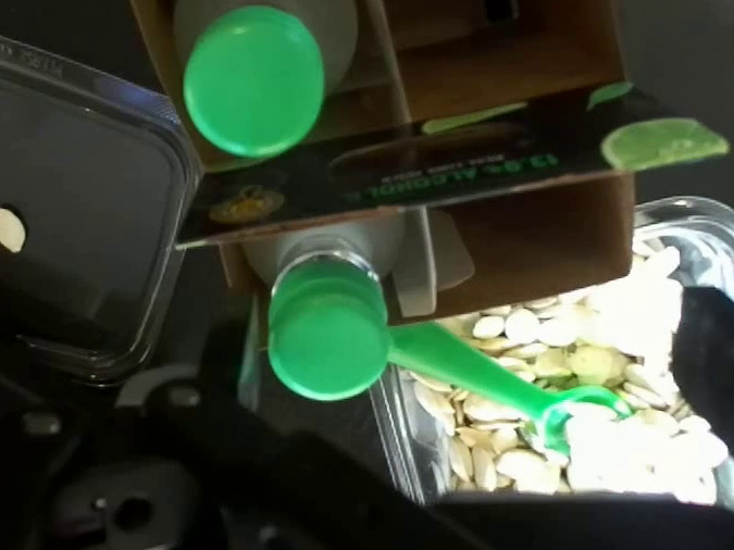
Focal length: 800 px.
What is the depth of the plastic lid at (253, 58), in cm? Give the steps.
True size: about 2.8 cm
Opposite edges: (253, 5), (253, 157)
Size in pixels = 157 - 5 = 152 px
Depth = focal length * true size / size in pixels = 800 * 2.8 / 152 = 14.7 cm
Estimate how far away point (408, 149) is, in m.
0.178
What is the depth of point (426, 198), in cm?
15.2
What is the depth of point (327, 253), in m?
0.175
